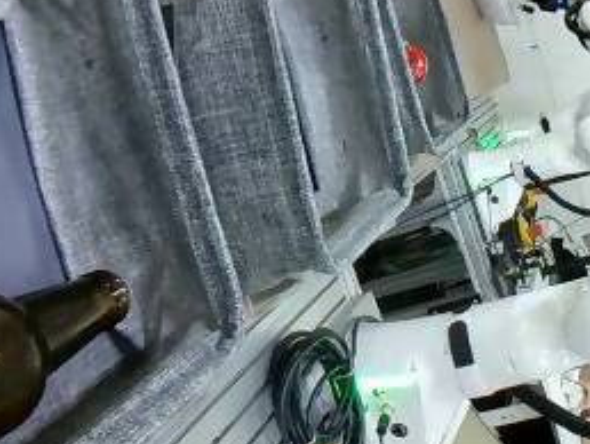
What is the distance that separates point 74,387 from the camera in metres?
0.373

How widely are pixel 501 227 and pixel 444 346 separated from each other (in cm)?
120.8

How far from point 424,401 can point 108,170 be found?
0.645 metres

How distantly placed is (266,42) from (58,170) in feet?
0.422

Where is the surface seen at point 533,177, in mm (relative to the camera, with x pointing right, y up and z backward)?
(627, 123, -2125)

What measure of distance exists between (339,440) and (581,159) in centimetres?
136.0

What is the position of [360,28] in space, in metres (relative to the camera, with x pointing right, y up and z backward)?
(0.052, 0.167, -0.703)

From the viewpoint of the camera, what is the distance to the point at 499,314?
0.959 meters

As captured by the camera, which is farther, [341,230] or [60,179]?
[341,230]

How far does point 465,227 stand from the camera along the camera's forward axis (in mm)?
1941

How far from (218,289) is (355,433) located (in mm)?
565

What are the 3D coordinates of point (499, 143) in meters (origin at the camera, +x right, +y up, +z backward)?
(0.561, 0.224, -2.242)

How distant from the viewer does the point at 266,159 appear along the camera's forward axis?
0.453 metres

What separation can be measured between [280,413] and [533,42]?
2.764 meters

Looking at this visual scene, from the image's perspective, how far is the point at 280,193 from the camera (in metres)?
0.456

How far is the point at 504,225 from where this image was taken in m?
2.109

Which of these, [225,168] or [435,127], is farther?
[435,127]

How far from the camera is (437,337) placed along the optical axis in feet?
3.173

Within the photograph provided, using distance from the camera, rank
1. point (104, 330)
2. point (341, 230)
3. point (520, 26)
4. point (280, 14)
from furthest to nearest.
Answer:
point (520, 26) → point (280, 14) → point (341, 230) → point (104, 330)

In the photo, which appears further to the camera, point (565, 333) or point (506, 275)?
point (506, 275)

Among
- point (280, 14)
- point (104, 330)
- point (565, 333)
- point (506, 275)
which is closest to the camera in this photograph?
point (104, 330)

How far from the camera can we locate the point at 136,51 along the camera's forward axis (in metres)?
0.403

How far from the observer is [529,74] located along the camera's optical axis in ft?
10.762
